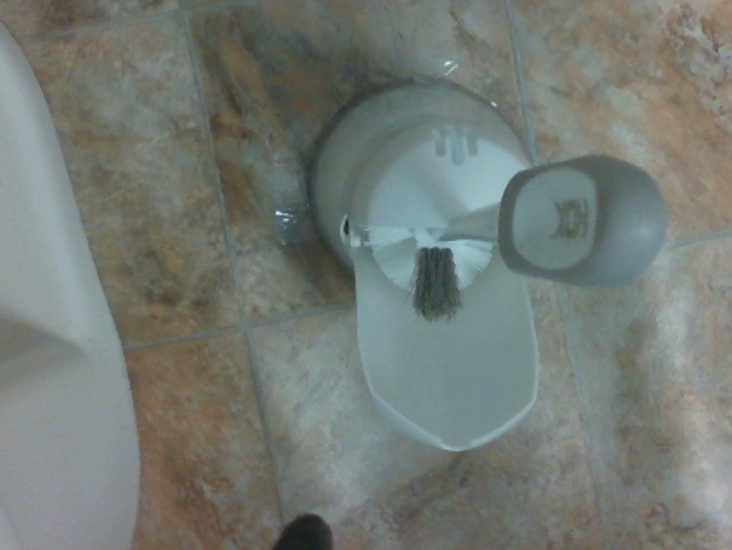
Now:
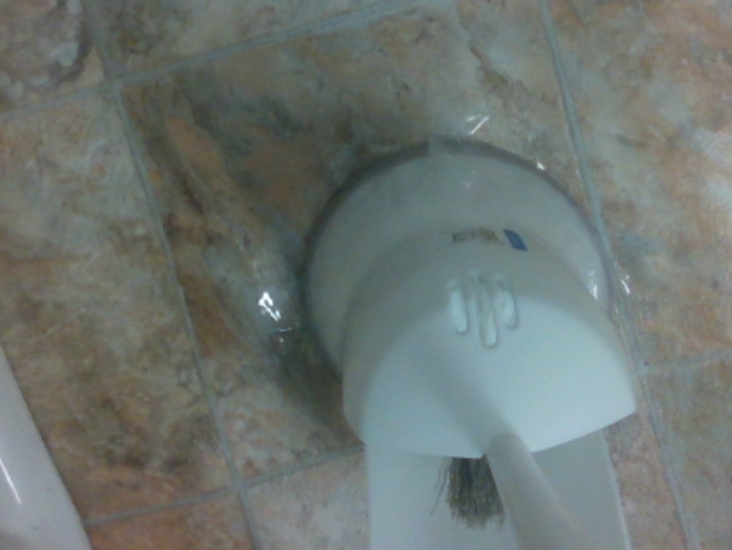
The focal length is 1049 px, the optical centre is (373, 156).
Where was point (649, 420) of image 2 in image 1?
[557, 303]
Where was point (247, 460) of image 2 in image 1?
[254, 306]
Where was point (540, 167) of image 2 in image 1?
[493, 104]
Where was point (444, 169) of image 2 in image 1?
[425, 93]
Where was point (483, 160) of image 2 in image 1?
[452, 92]
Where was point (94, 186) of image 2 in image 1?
[162, 87]
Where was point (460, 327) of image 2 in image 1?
[439, 152]
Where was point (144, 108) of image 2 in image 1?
[206, 32]
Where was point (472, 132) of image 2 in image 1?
[446, 74]
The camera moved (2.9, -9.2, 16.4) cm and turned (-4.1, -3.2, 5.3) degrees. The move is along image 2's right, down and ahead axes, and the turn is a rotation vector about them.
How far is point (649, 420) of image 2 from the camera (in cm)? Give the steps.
In image 1: (557, 303)
Lens distortion: small
Without the rotation = (557, 303) rotated by (4.1, 3.2, -5.3) degrees = (626, 208)
Disparity in y = 208 - 420 = -212 px
Pixels from centre = 208 - 156 = 52 px
Depth = (focal length * move down - pixels from centre * move ahead) / disparity = (1049 * (-9.2) - 52 * 16.4) / (-212) = (-9650.8 - 852.8) / (-212) = -10503.6 / (-212) = 49.5 cm
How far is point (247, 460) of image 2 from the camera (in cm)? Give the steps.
In image 1: (254, 306)
Lens distortion: small
Without the rotation = (254, 306) rotated by (4.1, 3.2, -5.3) degrees = (324, 237)
Disparity in y = 237 - 460 = -223 px
Pixels from centre = 237 - 156 = 81 px
Depth = (focal length * move down - pixels from centre * move ahead) / disparity = (1049 * (-9.2) - 81 * 16.4) / (-223) = (-9650.8 - 1328.4) / (-223) = -10979.2 / (-223) = 49.2 cm
